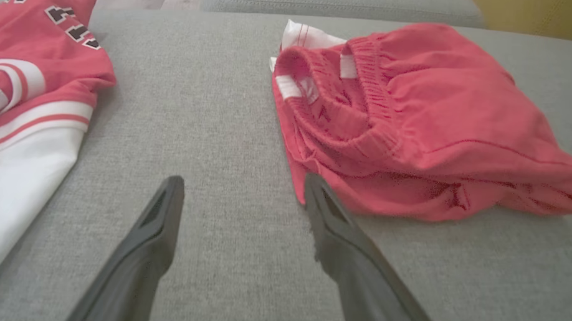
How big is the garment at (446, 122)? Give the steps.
Physical span ≈ 15.2 cm
Edges: (279, 119), (548, 124)
Span in the image = √((548 − 279)² + (124 − 119)²) = 269 px
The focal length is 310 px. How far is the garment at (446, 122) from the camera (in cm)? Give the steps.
Distance = focal length × physical span ÷ span in the image = 310 × 15.2 ÷ 269 = 17.5 cm
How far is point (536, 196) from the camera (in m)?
0.16
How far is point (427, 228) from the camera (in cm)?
16.2
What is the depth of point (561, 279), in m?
0.15
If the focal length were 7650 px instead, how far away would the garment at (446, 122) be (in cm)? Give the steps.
Distance = focal length × physical span ÷ span in the image = 7650 × 15.2 ÷ 269 = 432.3 cm
